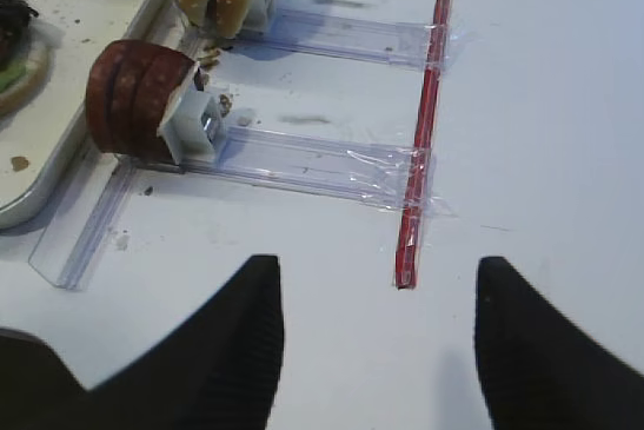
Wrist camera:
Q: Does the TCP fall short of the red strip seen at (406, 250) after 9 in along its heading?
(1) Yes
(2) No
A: (2) No
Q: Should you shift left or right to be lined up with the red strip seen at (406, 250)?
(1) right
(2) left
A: (1) right
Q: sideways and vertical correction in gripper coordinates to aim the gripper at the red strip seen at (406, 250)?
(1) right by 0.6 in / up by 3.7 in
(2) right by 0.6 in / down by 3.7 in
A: (2) right by 0.6 in / down by 3.7 in
